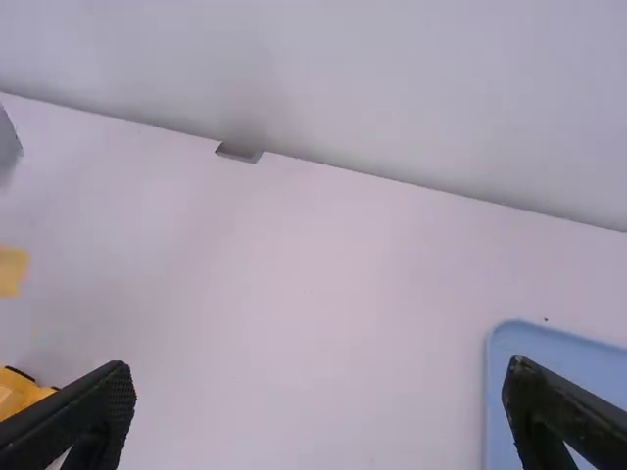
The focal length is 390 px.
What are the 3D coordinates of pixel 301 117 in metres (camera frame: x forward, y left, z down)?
(0.521, 0.018, -0.165)

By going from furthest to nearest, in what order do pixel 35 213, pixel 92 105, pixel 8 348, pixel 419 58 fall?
pixel 92 105, pixel 35 213, pixel 419 58, pixel 8 348

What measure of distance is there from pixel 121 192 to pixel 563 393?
517 mm

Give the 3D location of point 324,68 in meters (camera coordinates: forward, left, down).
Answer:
(0.460, -0.012, -0.206)

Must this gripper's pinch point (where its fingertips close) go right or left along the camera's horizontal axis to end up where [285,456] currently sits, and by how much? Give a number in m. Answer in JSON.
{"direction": "left", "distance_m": 0.024}

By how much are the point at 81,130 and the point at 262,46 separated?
1.015 feet

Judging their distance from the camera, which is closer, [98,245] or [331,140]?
[98,245]

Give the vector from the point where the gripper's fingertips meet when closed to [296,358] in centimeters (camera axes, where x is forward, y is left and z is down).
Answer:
(26.5, 1.8, 7.7)

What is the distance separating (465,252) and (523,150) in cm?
14.4

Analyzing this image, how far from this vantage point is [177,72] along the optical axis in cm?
52.7

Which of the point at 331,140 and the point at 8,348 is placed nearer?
the point at 8,348

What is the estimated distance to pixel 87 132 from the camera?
1.853 feet

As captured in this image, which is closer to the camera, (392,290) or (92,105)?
(392,290)

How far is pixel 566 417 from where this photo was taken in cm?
7.1

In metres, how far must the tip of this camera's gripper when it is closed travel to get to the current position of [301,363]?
0.28

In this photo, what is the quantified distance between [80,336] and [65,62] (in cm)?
44.0

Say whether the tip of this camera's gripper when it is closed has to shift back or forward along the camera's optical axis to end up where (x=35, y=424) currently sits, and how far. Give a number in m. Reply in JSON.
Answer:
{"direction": "back", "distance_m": 0.031}

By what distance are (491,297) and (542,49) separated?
0.839ft

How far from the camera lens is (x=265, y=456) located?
1.009 feet

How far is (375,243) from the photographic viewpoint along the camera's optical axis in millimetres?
454

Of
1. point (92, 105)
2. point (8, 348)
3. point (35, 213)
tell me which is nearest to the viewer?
point (8, 348)

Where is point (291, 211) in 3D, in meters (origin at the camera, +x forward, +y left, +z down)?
(0.481, 0.029, -0.034)

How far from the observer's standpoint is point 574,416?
0.07m

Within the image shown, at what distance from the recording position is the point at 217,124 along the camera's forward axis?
573mm

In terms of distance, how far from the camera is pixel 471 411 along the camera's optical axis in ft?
1.10

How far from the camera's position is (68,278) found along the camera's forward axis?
0.41 metres
